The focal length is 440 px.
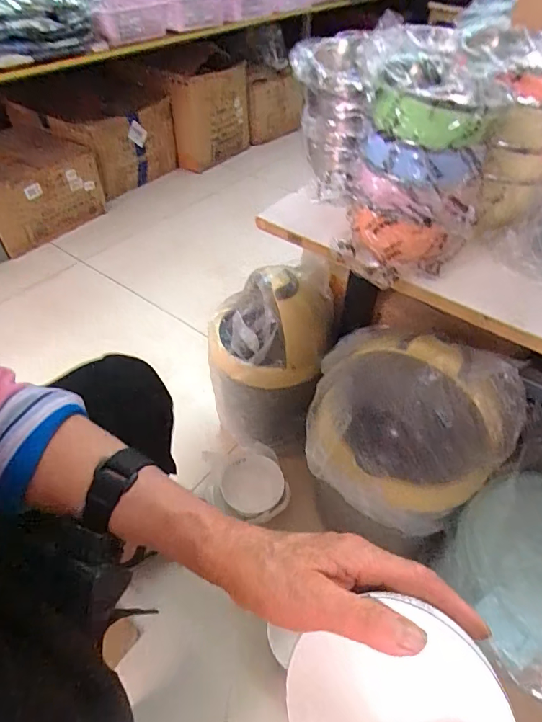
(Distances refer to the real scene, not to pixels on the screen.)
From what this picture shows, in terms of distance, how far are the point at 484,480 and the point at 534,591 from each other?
0.409 ft

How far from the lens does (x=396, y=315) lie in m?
0.723

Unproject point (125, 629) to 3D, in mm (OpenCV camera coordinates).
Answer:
(-217, 398, 646)

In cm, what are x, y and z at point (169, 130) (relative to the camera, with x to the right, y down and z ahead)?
(-39.4, -89.7, 169.5)

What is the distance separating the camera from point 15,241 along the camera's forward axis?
133.2cm

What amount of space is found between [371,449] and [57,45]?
4.364 feet

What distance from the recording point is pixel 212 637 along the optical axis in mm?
675

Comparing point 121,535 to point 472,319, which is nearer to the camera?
point 121,535

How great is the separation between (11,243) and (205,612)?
3.966 feet

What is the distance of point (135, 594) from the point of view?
0.711 m

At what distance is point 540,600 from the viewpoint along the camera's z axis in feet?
1.564

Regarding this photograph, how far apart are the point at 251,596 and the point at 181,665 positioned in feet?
1.772

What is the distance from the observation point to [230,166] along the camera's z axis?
5.762 ft

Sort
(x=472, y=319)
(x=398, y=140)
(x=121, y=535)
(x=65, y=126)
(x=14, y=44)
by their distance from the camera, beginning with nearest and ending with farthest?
(x=121, y=535)
(x=398, y=140)
(x=472, y=319)
(x=14, y=44)
(x=65, y=126)

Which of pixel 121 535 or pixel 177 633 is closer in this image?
pixel 121 535

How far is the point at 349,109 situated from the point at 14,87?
1499mm

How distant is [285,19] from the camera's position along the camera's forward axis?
5.760 ft

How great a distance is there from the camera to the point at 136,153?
1710 millimetres

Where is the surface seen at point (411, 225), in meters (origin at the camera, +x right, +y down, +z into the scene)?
(0.146, -0.141, 0.452)

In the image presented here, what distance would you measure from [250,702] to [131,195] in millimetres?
1696

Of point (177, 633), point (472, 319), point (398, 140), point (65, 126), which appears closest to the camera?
point (398, 140)

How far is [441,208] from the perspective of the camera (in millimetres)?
424
